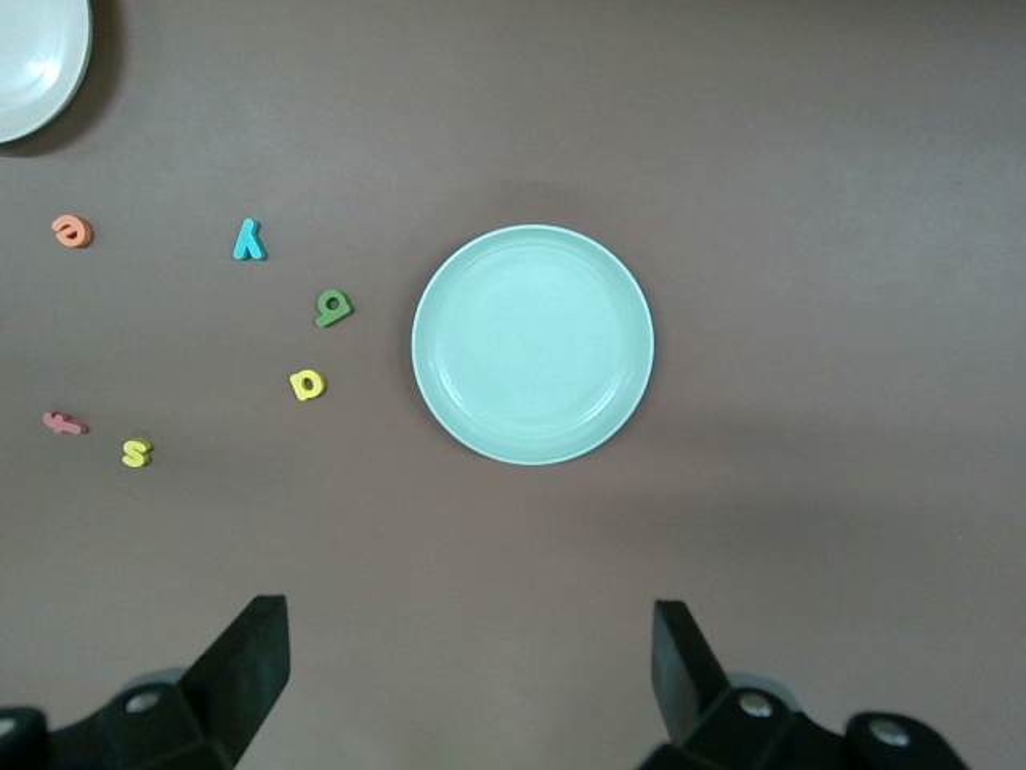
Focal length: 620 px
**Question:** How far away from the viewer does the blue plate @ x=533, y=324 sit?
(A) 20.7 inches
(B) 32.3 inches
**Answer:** (A)

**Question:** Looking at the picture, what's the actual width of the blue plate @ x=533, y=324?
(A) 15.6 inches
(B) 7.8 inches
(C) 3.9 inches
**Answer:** (B)

